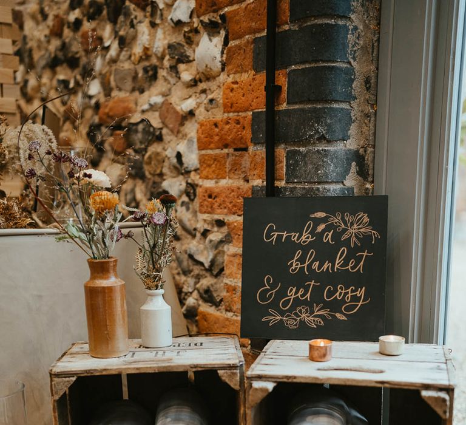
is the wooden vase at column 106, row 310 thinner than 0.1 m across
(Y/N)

Y

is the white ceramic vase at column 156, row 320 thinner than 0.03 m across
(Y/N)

N

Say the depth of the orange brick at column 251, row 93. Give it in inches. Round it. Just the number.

55

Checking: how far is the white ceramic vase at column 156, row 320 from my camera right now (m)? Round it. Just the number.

1.25

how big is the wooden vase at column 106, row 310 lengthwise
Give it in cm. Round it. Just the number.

17

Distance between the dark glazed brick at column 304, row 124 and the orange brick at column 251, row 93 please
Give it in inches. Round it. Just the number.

6

